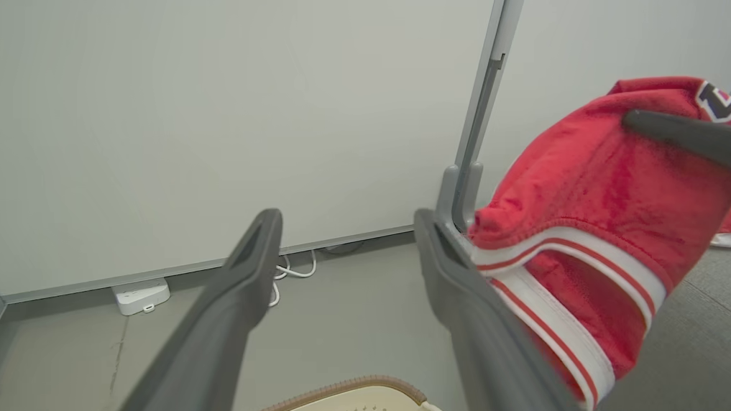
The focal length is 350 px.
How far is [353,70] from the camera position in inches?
25.04

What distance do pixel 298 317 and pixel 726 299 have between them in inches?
25.25

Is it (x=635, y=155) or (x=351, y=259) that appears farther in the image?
(x=351, y=259)

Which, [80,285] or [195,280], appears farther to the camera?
[195,280]

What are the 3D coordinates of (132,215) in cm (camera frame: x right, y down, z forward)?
(-41.1, 1.8, 60.8)

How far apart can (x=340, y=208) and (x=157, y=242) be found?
36.6cm

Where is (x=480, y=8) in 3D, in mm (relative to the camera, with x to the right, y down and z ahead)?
(226, -387, 676)

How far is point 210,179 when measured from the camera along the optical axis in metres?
0.63

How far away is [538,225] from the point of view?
0.600 ft

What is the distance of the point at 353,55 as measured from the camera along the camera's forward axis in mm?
622

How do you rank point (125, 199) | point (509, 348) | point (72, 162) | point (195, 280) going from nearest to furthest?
point (509, 348) < point (72, 162) < point (125, 199) < point (195, 280)

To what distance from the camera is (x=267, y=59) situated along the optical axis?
1.863ft

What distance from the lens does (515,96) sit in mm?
823

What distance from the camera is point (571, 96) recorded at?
2.914ft

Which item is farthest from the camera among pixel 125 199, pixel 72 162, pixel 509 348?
pixel 125 199

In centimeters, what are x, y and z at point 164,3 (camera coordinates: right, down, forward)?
(-28.4, -28.6, 47.5)

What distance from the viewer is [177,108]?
550 mm

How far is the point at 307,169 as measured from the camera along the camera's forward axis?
0.70 metres

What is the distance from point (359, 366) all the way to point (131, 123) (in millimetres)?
560

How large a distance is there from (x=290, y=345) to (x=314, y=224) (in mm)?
251

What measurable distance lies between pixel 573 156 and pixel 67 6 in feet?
2.00

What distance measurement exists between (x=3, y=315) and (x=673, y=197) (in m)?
1.00

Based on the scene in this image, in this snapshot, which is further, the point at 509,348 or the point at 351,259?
the point at 351,259
